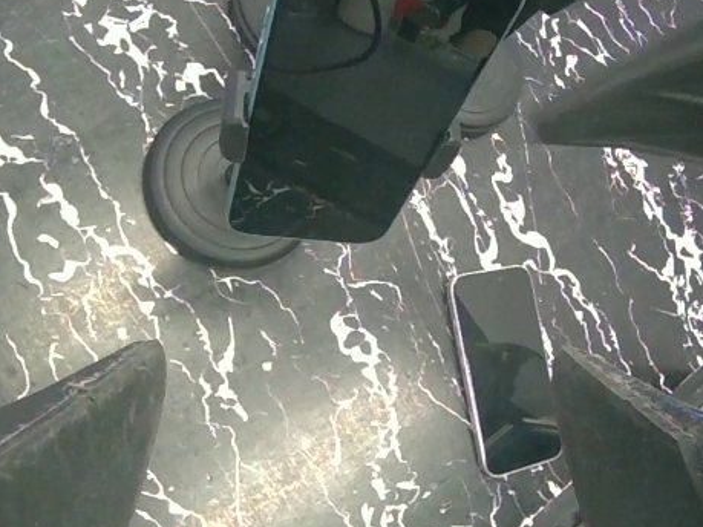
Operator: How far off are the gripper fingertips from the phone near (379, 77), in inches? Return JSON.
Robot: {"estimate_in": 4.1}
